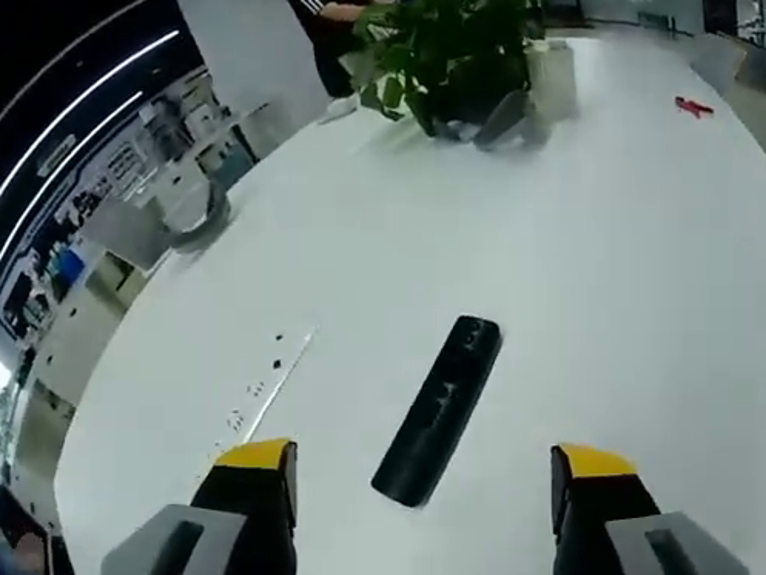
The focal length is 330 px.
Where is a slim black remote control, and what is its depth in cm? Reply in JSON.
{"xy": [440, 410], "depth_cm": 21.8}
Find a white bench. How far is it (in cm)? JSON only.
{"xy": [643, 289], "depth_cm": 23.9}
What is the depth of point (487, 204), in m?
0.366
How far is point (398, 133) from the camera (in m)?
0.583
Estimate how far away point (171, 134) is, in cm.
182.3
